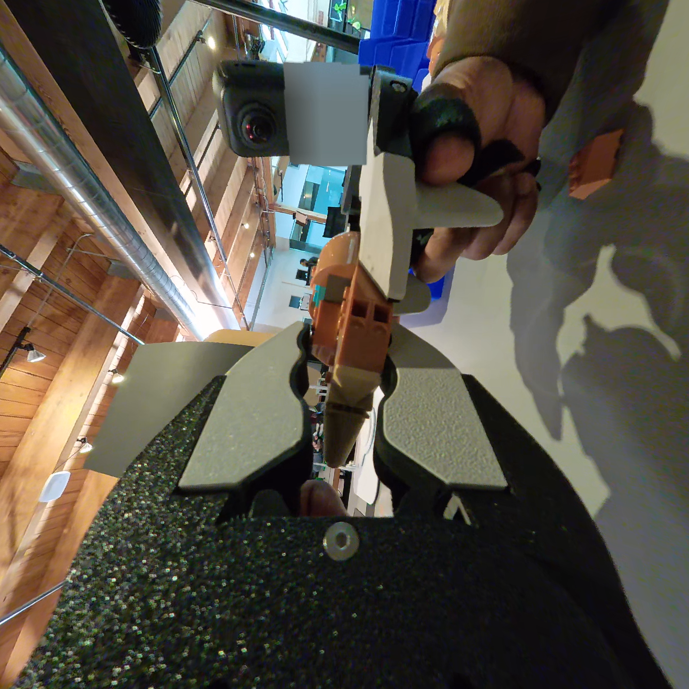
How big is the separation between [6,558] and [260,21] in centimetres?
426.4

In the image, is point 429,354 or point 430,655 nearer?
point 430,655

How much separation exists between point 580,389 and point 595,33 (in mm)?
229

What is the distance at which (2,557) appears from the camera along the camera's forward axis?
2487 millimetres

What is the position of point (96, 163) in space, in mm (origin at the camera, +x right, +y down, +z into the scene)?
(-2000, -1458, 2333)

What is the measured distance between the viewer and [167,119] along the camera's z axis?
370.6 cm

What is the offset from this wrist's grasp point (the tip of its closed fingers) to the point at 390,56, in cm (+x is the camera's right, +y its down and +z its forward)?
(7.6, -46.1, 32.9)

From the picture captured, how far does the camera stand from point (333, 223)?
329.6cm

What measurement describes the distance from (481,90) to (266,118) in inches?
4.59

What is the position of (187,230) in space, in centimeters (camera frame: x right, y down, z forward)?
(-170.5, -123.5, 313.2)

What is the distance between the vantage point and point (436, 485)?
63 mm

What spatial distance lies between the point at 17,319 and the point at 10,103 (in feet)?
5.998

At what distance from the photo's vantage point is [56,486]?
2641 millimetres

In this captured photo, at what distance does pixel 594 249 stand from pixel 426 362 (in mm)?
135

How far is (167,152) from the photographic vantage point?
383.9cm

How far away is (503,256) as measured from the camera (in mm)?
236

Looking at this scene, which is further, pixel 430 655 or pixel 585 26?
pixel 585 26

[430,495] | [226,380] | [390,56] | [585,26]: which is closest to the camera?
[430,495]

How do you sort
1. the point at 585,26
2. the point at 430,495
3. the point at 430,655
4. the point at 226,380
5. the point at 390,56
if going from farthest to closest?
the point at 390,56
the point at 585,26
the point at 226,380
the point at 430,495
the point at 430,655

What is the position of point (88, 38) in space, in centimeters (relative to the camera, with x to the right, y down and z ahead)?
(-143.8, -171.6, 162.3)

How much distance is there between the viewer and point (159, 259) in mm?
3364

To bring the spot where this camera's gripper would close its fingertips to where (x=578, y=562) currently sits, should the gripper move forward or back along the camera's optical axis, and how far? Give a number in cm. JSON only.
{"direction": "back", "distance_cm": 9.4}

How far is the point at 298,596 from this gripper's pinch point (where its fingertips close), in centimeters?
11.1

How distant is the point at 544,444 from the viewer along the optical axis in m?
0.163

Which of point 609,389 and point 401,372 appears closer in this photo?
point 401,372

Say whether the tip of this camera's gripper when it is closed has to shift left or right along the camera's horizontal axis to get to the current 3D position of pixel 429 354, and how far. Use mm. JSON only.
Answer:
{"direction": "right", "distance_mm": 31}

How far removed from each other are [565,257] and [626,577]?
15.8cm
